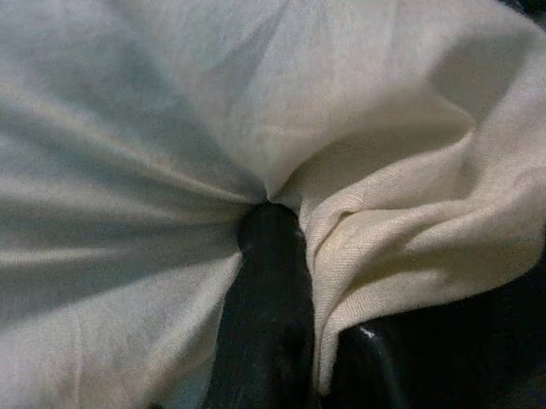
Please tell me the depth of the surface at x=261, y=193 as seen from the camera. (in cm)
Roughly 8.2cm.
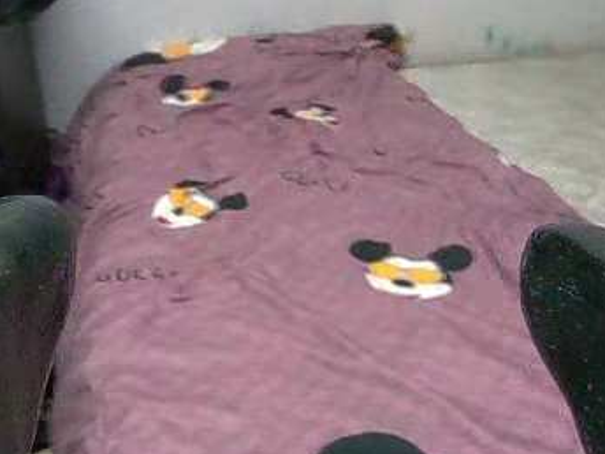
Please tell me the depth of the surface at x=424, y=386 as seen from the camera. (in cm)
Roughly 64.0cm.
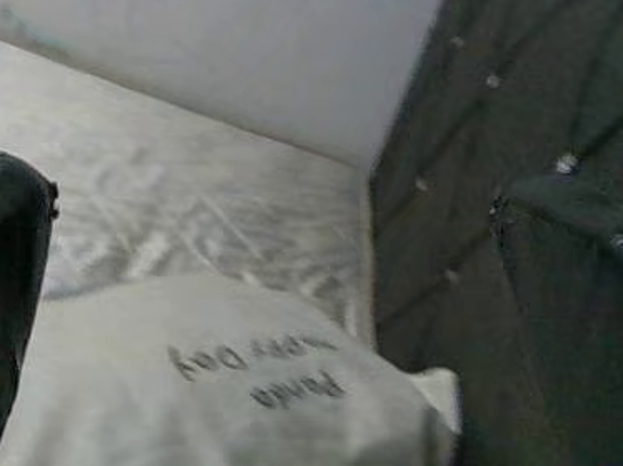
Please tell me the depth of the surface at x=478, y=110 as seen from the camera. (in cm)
Roughly 79.0cm.
